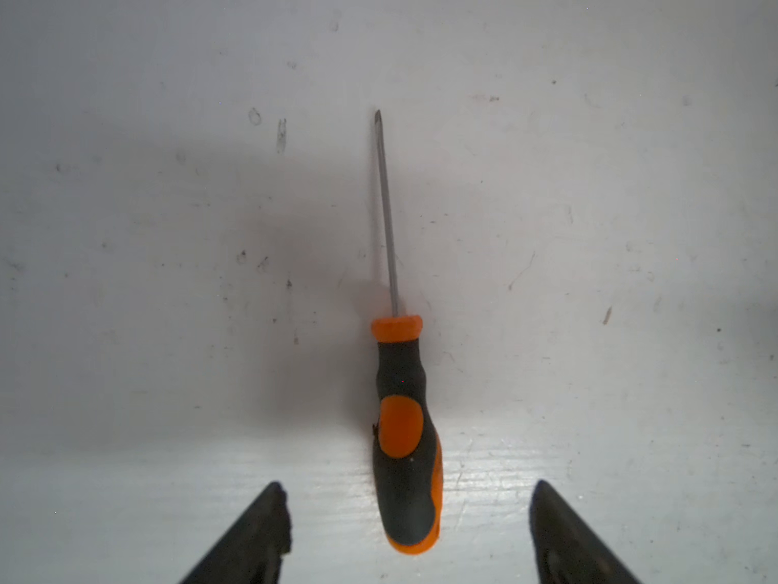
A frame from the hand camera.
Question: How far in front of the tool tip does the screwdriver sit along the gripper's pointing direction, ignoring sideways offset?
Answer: Approx. 0.025m.

